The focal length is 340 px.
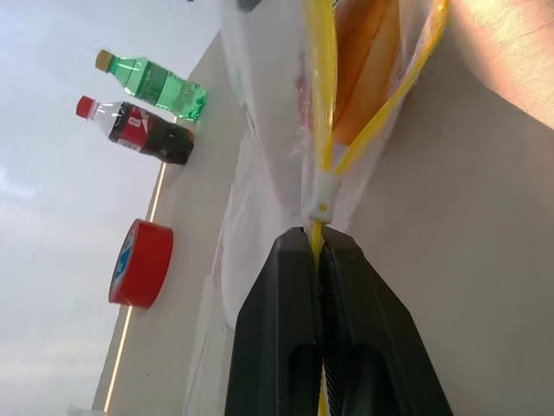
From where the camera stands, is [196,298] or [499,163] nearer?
[499,163]

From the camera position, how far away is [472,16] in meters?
0.15

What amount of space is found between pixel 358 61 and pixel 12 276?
77.3 centimetres

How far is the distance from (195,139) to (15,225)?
445 millimetres

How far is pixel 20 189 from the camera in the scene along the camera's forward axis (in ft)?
2.26

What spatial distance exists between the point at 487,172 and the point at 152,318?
1.270ft

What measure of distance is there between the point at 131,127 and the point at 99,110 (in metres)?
0.05

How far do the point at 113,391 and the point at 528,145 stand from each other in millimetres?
510

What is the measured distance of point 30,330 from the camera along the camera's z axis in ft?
2.14

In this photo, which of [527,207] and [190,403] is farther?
[190,403]

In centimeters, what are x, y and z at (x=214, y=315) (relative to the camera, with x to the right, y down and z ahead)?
(-4.9, 8.3, 26.5)

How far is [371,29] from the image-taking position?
149 mm

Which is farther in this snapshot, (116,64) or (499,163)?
(116,64)

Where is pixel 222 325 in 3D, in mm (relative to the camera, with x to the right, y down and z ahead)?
(-40, 85, 249)

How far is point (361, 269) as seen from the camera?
0.07 m

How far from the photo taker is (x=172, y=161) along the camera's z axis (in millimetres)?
514

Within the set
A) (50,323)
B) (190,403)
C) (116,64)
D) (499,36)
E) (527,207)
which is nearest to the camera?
(527,207)

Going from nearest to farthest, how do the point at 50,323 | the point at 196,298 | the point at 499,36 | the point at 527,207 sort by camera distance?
1. the point at 527,207
2. the point at 499,36
3. the point at 196,298
4. the point at 50,323

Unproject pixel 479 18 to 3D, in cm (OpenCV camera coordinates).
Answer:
(8.7, -8.1, 14.4)

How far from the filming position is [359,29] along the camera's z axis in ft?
0.50

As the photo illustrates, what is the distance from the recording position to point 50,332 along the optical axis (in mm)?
668

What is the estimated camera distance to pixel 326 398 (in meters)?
0.07

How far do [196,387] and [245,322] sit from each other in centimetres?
21.9
